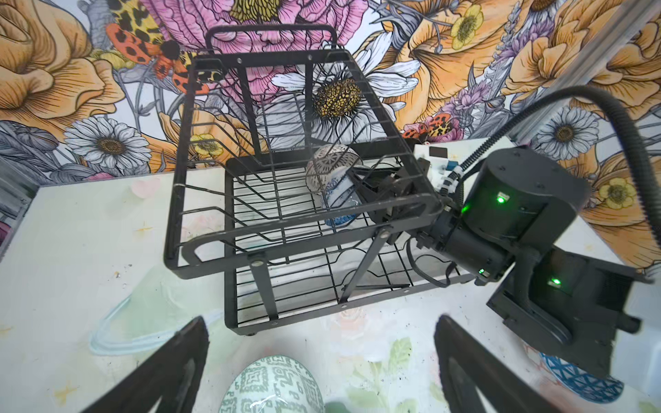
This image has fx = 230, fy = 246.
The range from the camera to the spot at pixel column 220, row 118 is 17.8 inches.
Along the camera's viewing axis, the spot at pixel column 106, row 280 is 14.5 inches out.
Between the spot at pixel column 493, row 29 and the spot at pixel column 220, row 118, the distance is 21.3 inches.
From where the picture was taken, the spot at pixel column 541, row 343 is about 7.4 inches away.
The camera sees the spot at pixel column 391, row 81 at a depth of 18.5 inches.
